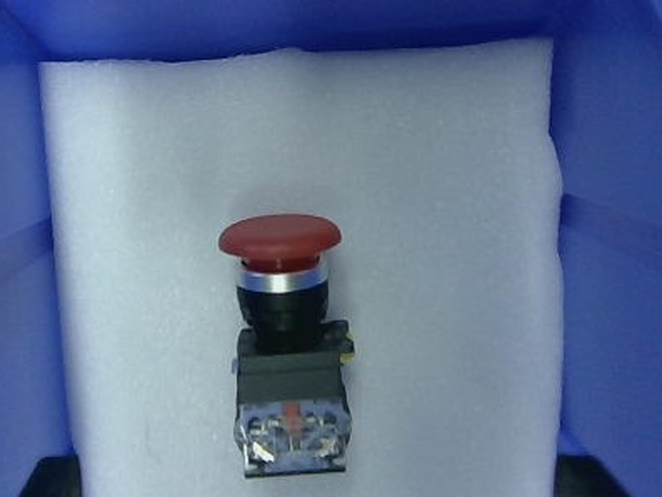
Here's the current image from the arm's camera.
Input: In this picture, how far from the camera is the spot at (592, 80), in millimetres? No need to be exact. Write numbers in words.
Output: two hundred thirty-two millimetres
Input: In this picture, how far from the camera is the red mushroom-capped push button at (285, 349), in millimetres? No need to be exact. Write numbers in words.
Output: two hundred forty-three millimetres
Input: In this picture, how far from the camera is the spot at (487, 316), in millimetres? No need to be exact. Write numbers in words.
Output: two hundred seventy-two millimetres
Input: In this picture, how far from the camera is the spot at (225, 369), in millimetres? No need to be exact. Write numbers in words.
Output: two hundred seventy-one millimetres
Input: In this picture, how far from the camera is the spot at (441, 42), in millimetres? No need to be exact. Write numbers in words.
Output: two hundred fifty-seven millimetres
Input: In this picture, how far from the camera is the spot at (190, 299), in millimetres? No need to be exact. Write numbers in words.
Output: two hundred sixty-six millimetres
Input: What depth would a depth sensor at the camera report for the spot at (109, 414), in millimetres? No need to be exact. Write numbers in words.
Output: two hundred seventy-one millimetres
